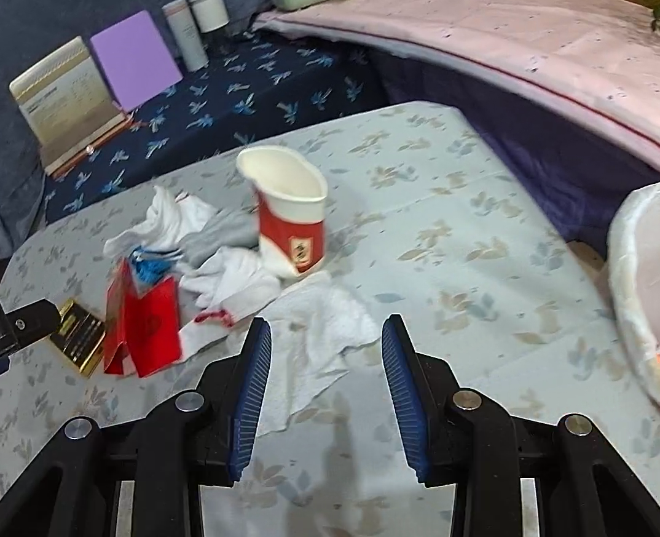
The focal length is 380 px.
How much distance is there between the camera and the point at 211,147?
610 mm

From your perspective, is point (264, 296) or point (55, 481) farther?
point (264, 296)

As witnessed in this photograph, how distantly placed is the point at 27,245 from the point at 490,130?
82.5cm

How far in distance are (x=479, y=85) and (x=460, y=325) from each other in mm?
519

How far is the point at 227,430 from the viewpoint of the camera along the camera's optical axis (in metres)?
0.08

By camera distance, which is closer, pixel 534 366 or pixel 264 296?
pixel 534 366

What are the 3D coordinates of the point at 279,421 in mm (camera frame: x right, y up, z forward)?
(-31, -96, 225)

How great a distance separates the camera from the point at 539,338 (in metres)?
0.22

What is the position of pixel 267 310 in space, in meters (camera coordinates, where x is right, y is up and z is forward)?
(-0.039, -0.027, 0.240)

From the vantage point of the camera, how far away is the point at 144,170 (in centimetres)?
55.3

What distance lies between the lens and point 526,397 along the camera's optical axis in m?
0.20

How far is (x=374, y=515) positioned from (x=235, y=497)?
0.277 feet

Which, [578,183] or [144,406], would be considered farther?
[578,183]

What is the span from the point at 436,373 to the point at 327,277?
0.562 feet

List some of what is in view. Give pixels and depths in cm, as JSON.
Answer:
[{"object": "flattened white tissue", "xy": [323, 333], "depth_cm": 23.3}]

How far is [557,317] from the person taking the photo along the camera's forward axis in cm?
22.1

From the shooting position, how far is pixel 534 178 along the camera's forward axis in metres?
0.62

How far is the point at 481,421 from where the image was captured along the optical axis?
72mm
